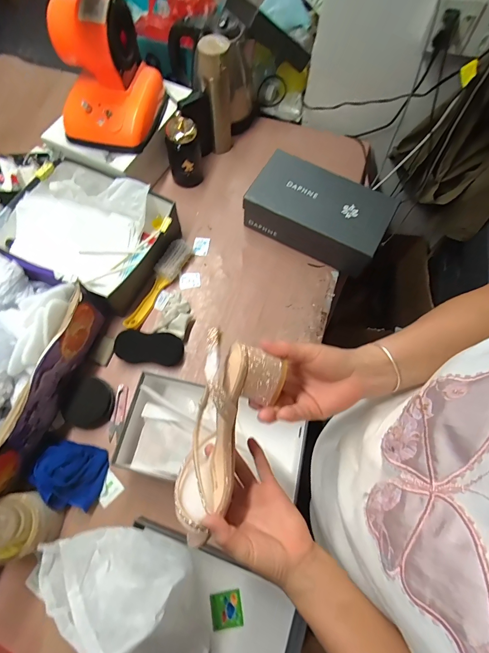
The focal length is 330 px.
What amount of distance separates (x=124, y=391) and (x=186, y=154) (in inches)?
21.16

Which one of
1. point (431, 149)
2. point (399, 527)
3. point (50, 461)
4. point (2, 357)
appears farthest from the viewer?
point (431, 149)

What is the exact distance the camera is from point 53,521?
0.53 meters

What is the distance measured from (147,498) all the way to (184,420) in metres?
0.15

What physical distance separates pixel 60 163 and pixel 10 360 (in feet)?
1.57

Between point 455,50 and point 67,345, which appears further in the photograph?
point 455,50

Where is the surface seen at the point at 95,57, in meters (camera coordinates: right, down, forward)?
(-0.284, -0.513, 0.623)

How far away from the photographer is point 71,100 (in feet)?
2.22

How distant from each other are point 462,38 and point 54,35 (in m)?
0.80

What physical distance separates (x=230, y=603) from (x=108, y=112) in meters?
0.93

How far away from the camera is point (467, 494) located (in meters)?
0.23

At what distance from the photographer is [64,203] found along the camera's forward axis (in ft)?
2.30

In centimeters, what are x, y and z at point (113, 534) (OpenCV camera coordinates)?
(-18.9, 30.0, 47.6)

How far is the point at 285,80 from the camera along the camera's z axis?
857 mm

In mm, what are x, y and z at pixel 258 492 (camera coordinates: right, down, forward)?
(16, 187, 372)

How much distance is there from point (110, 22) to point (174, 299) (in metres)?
0.51

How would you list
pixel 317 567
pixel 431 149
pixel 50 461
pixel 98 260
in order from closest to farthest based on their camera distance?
pixel 317 567 → pixel 50 461 → pixel 98 260 → pixel 431 149

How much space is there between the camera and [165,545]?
0.47 metres

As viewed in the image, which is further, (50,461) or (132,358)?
(132,358)

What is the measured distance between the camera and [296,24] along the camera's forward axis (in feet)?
3.03

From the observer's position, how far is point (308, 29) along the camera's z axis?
0.93 m

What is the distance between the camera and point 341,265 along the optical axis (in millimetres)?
719

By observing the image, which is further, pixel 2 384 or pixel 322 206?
pixel 322 206
